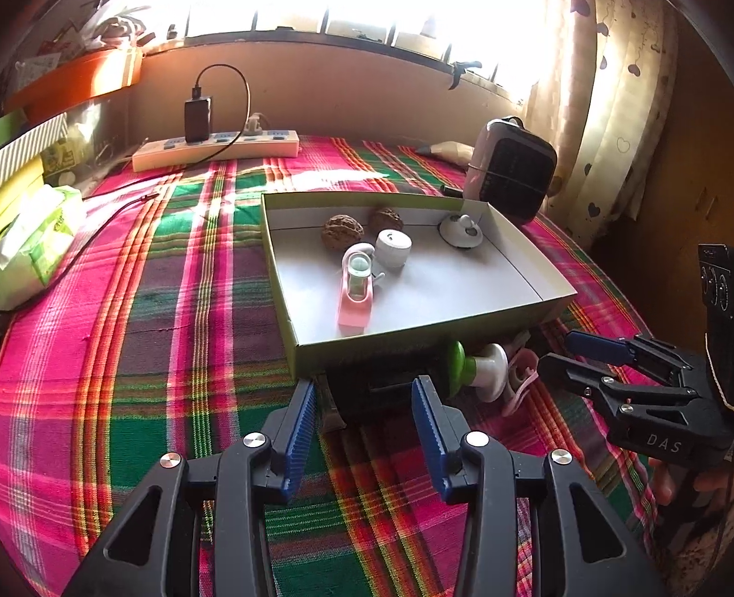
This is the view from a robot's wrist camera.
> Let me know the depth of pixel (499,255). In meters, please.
0.284 m, roughly.
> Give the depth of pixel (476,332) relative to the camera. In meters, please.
About 0.168 m.
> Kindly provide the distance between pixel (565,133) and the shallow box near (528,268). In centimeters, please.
~40.2 cm
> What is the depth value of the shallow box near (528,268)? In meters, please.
0.258 m from the camera.
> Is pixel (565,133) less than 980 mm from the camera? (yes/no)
yes
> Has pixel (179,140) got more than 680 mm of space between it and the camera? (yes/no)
no
